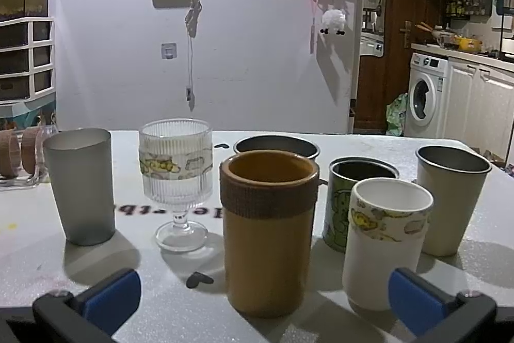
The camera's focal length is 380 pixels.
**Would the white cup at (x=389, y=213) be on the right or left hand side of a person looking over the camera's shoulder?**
Right

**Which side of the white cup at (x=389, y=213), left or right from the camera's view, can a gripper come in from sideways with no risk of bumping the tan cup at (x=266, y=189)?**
Right

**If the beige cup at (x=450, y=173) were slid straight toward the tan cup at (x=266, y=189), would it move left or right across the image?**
Left

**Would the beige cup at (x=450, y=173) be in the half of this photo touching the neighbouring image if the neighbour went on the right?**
Yes

